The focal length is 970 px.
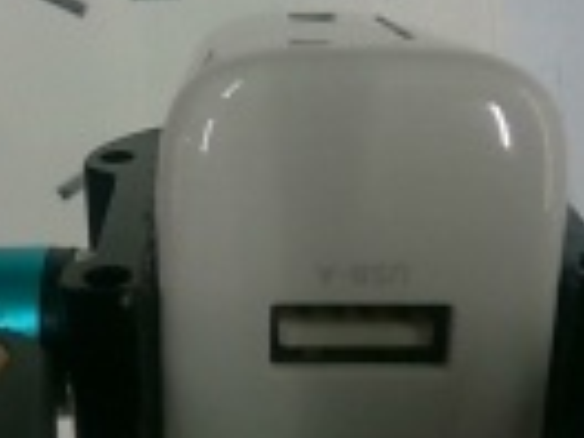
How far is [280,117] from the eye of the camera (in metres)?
0.078

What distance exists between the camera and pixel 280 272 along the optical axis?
8.1 centimetres

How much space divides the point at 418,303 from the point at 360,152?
0.046 feet

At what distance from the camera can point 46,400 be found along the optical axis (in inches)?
2.78

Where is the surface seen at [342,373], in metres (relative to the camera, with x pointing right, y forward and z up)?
(0.004, 0.083, -0.013)

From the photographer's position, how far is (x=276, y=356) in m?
0.083

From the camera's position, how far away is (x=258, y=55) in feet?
0.257

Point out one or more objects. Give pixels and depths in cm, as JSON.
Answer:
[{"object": "white USB charger", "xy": [360, 347], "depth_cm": 8.3}]

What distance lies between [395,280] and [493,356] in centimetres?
1.1

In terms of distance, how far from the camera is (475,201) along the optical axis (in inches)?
3.16

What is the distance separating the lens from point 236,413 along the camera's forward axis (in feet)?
0.276

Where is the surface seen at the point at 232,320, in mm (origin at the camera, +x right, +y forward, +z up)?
(-5, 82, -9)

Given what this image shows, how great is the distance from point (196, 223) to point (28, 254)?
20 mm

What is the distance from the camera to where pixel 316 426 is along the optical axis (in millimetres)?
85
